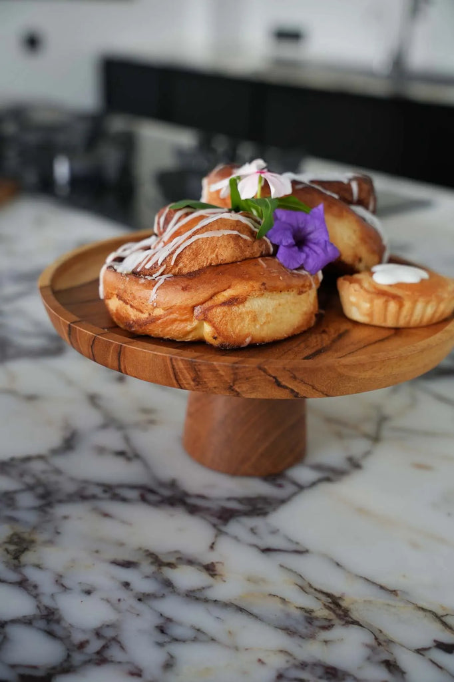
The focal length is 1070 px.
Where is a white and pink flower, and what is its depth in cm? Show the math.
Pixel: (255, 181)
Endpoints: (210, 186), (290, 180)
Size in the image = √((290 − 210)² + (186 − 180)²) = 80 px
Real size ≈ 4.6 cm
Distance = focal length × real size ÷ size in the image = 1070 × 4.6 ÷ 80 = 61.5 cm
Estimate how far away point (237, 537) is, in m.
0.591
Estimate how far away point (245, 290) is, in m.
0.576
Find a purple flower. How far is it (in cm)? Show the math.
Pixel: (303, 239)
Endpoints: (275, 210), (325, 264)
Size in the image = √((325 − 275)² + (264 − 210)²) = 74 px
Real size ≈ 4.2 cm
Distance = focal length × real size ÷ size in the image = 1070 × 4.2 ÷ 74 = 60.7 cm
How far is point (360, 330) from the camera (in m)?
0.618
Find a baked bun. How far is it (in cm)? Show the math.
Pixel: (206, 284)
Endpoints: (102, 269), (315, 296)
Size in the image = √((315 − 102)² + (296 − 269)²) = 215 px
Real size ≈ 11.7 cm
Distance = focal length × real size ÷ size in the image = 1070 × 11.7 ÷ 215 = 58.2 cm
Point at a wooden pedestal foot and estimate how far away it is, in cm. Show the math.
Pixel: (245, 433)
Endpoints: (186, 428), (305, 437)
Size in the image = √((305 − 186)² + (437 − 428)²) = 119 px
Real size ≈ 7.3 cm
Distance = focal length × real size ÷ size in the image = 1070 × 7.3 ÷ 119 = 65.6 cm
